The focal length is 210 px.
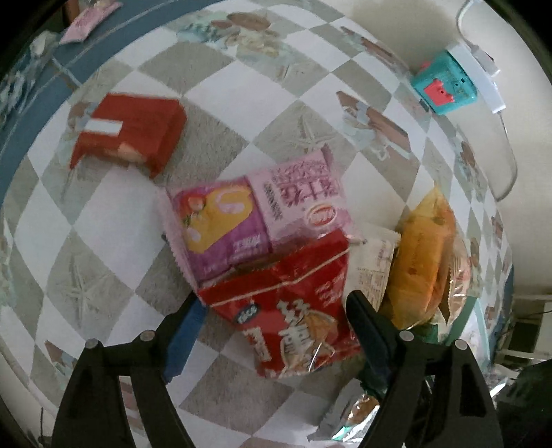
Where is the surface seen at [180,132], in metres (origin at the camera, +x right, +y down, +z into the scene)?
(-0.060, -0.067, 0.114)

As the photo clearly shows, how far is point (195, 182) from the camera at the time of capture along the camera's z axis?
12.1cm

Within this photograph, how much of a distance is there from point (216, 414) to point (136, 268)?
0.121m

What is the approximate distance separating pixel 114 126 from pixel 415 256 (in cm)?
21.4

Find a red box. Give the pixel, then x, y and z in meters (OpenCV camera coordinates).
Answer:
[131, 131], at (-0.081, -0.060, 0.089)

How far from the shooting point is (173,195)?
0.114 m

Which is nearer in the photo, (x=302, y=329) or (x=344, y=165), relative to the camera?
(x=302, y=329)

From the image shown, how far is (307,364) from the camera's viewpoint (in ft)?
0.323

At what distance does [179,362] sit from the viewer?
71 mm

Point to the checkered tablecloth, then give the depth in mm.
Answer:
[104, 221], 103 mm

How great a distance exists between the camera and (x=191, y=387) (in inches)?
4.34

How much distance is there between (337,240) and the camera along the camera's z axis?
0.090 metres

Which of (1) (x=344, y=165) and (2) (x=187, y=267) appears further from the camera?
(1) (x=344, y=165)

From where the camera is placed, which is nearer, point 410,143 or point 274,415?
point 274,415

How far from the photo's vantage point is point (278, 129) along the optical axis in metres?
0.138

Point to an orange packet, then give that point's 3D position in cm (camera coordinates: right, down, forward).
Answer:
(421, 262), at (10.3, 1.8, 12.3)

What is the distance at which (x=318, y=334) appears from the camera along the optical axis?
9.8 cm

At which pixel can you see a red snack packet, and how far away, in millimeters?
(293, 310), 93 millimeters

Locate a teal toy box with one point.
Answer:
(445, 86)

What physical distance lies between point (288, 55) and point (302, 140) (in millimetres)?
104

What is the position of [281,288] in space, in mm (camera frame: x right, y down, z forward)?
(3, 22, 91)
